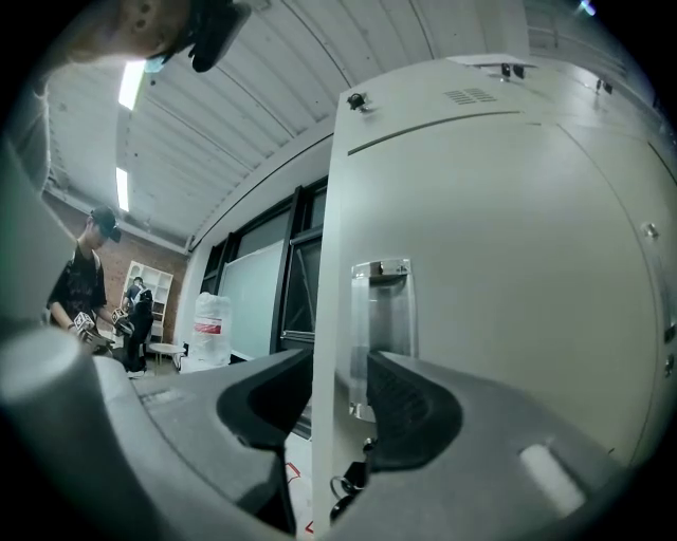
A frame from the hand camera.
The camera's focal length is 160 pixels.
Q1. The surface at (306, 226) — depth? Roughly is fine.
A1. 161 centimetres.

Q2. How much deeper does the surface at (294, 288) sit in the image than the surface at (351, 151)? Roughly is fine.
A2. 112 centimetres.

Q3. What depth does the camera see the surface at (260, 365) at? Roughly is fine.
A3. 7 centimetres.

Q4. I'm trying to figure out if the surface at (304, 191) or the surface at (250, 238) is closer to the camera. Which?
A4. The surface at (304, 191).

